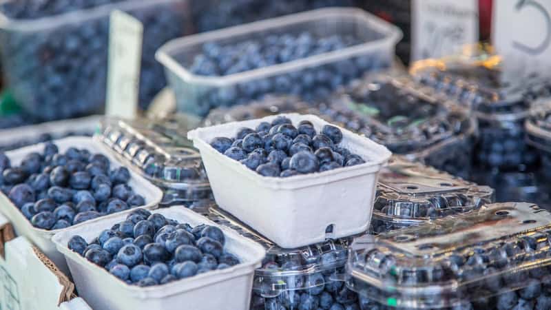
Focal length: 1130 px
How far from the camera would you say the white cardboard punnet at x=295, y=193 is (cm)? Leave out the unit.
68.7
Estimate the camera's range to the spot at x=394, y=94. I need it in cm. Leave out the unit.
94.9
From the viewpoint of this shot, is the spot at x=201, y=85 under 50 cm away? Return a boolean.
false
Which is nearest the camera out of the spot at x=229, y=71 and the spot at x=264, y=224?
spot at x=264, y=224
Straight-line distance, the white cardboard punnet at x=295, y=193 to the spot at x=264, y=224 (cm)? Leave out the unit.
4.0
